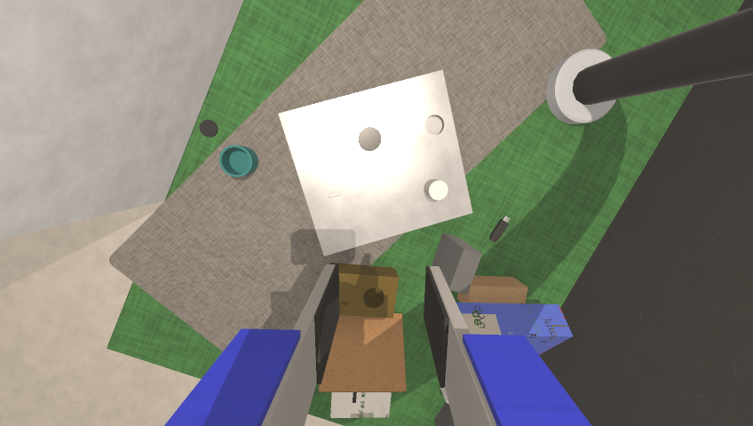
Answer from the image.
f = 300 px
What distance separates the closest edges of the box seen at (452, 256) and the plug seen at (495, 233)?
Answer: 4.5 centimetres
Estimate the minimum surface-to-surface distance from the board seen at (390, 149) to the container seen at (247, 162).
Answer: 4.2 centimetres
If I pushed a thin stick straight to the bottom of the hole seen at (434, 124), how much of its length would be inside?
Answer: 0.8 centimetres
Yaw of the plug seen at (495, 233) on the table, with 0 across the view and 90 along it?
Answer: 58°
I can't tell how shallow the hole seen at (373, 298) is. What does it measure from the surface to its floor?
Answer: 3.3 centimetres
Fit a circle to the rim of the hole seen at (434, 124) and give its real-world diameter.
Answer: 2.5 centimetres
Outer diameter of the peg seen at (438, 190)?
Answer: 2.4 centimetres
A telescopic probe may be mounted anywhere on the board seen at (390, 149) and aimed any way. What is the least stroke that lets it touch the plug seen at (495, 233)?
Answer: 4.5 centimetres
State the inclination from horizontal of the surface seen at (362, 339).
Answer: 43°
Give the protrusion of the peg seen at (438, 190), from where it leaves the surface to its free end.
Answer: 2.5 centimetres
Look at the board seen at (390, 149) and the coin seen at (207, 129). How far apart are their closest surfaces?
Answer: 7.6 centimetres
